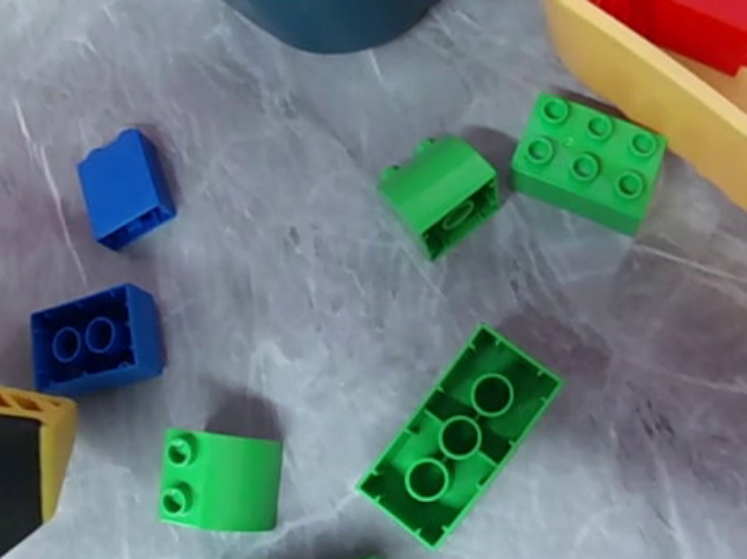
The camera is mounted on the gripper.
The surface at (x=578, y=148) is 1.9 cm above the table.
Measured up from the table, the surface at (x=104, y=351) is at 1.9 cm.
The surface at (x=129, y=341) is 1.5 cm above the table.
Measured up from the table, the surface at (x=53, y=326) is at 1.7 cm.
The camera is 23.0 cm above the table.
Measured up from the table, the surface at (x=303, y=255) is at 0.0 cm.
